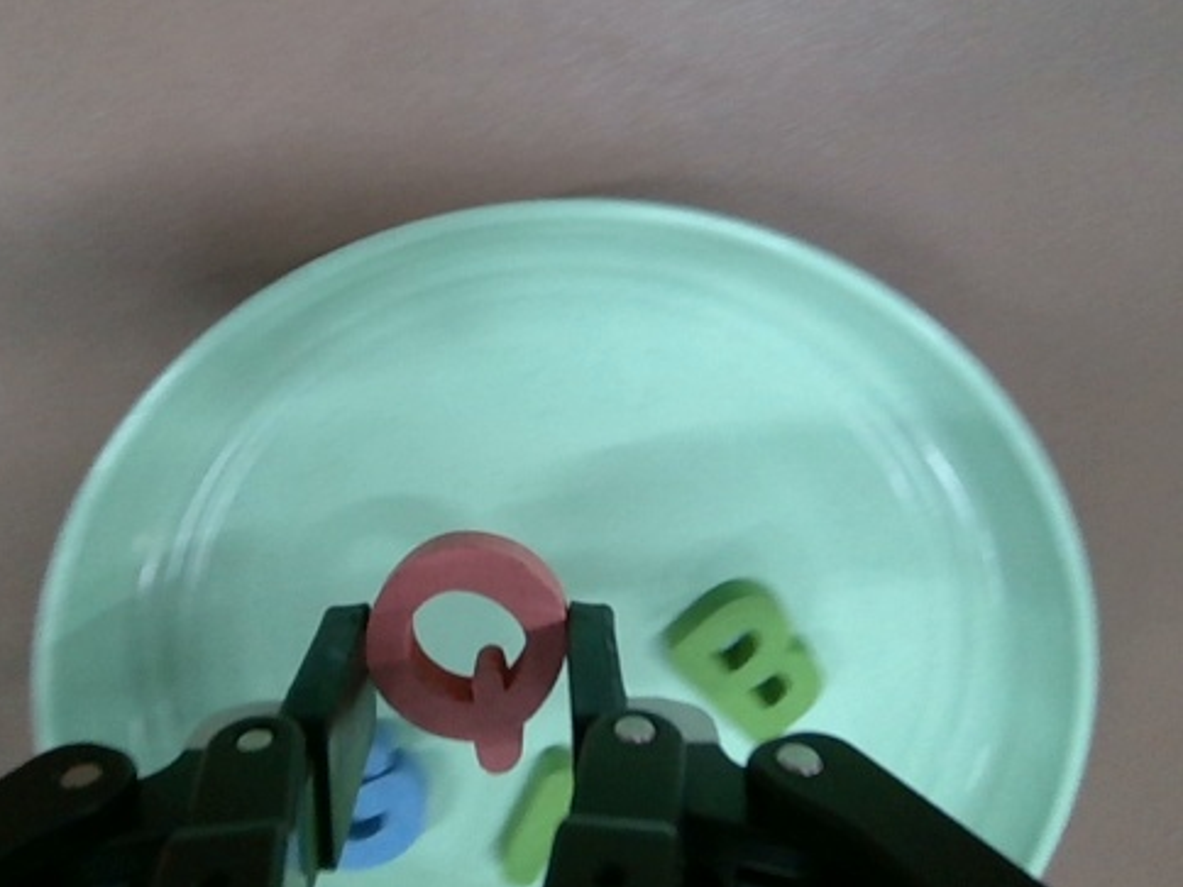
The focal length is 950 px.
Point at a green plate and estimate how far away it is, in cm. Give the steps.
Position in the image: (661, 394)
Edge pixels: (104, 452), (1082, 565)
Apparent size = sqrt((1082 - 104)^2 + (565 - 452)^2) = 985 px
Real size ≈ 17.7 cm
Depth = focal length * real size / apparent size = 950 * 17.7 / 985 = 17.1 cm
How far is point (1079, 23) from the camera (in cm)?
17.8
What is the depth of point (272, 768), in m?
0.110
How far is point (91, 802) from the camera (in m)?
0.104
